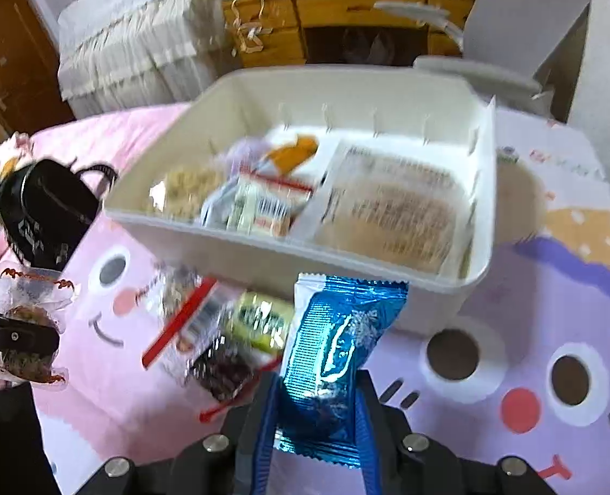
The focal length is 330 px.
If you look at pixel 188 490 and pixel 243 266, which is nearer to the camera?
pixel 188 490

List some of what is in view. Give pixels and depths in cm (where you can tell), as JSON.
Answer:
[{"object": "purple face mat", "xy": [557, 354], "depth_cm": 18.4}, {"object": "blue foil snack packet", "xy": [340, 338], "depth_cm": 10.9}, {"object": "white bin", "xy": [292, 249], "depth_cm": 18.2}, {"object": "grey chair", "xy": [519, 3]}, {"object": "wooden desk", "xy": [356, 19], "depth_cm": 98.8}]

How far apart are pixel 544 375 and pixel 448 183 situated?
0.509 feet

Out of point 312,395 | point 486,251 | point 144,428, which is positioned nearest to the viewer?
point 312,395

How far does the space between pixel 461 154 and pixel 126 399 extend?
40.8cm

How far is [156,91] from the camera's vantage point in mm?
1487

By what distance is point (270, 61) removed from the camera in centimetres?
127.6

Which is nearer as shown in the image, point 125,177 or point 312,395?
point 312,395

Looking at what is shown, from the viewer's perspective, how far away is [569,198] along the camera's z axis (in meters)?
0.266

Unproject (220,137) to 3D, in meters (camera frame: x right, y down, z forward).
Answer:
(-0.104, -0.139, 0.387)

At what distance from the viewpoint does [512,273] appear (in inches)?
9.13

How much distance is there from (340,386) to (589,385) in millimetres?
214

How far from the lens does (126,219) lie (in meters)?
0.247

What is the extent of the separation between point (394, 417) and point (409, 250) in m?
0.124

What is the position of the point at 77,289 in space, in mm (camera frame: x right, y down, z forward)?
(-276, 41, 331)

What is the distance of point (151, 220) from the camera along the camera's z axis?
229 mm

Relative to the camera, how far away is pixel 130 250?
0.345m

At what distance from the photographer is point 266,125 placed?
1.378 ft
